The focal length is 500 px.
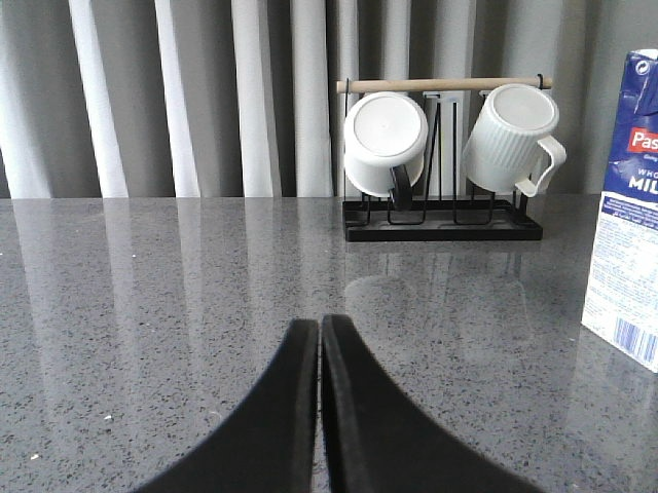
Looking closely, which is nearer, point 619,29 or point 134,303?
point 134,303

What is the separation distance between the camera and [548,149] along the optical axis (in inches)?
19.67

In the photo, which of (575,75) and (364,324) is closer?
(364,324)

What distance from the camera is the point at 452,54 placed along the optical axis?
2.307 ft

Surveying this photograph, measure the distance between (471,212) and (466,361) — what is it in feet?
1.174

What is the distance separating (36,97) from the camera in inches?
28.61

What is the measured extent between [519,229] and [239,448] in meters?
0.553

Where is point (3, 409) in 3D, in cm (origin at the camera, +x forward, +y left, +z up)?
(30.6, 19.7, -11.2)

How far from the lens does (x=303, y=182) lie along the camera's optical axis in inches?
30.30

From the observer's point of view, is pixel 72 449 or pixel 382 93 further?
pixel 382 93

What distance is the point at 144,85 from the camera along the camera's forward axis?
75.5cm

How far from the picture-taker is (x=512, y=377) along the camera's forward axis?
0.328 metres

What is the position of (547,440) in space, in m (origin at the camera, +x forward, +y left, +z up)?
(0.275, -0.118, -0.117)

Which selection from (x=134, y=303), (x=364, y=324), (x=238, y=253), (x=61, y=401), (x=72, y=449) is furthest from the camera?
(x=238, y=253)

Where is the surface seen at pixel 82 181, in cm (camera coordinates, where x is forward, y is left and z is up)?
(80.1, 38.9, 6.7)

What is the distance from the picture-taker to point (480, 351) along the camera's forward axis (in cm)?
35.4

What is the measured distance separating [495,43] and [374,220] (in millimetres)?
326

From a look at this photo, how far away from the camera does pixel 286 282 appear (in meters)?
0.471

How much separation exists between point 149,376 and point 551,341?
0.282m

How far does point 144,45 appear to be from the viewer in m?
0.739

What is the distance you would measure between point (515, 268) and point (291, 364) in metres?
0.448

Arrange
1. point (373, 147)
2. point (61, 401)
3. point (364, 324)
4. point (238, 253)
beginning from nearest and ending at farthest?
point (61, 401) → point (364, 324) → point (373, 147) → point (238, 253)

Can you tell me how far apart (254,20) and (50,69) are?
1.009 ft
